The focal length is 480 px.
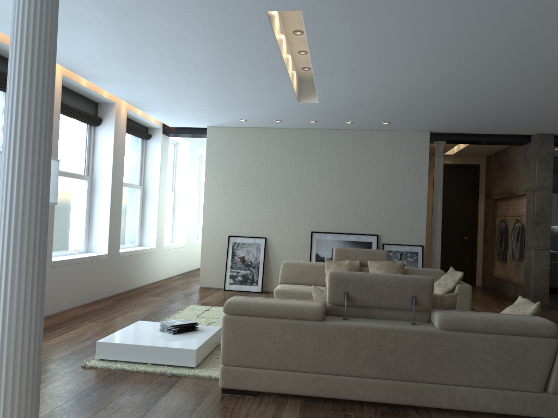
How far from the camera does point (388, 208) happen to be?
8533 millimetres

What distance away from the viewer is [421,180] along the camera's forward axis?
8.48m

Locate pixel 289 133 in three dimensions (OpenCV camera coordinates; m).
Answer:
(0.18, -1.37, 8.80)

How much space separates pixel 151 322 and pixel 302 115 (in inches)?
162

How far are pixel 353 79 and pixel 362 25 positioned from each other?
1572 mm

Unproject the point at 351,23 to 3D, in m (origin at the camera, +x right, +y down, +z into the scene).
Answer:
(0.61, -1.56, 4.05)

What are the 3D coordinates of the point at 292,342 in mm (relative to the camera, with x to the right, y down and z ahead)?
(97, 973, 3529)

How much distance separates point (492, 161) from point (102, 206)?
8157mm

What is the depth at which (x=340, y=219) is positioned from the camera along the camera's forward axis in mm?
8631

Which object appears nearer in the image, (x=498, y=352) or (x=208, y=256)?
(x=498, y=352)

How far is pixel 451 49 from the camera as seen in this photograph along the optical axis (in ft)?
14.9

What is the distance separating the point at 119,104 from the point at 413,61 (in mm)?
4690

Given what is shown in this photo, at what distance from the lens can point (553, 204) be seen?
10.7 meters

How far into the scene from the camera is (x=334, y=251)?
23.5ft

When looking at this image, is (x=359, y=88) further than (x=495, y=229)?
No

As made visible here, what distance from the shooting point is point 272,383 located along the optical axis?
3.54 meters

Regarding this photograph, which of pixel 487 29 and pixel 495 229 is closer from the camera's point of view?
pixel 487 29

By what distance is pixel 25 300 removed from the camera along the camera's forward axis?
1772 millimetres

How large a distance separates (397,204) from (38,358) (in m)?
7.35

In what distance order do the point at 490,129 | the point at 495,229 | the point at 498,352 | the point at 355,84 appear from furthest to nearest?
the point at 495,229 > the point at 490,129 > the point at 355,84 > the point at 498,352

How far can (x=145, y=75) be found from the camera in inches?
231

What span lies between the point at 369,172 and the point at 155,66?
4426mm

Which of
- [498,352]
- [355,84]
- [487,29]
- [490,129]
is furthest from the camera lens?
[490,129]
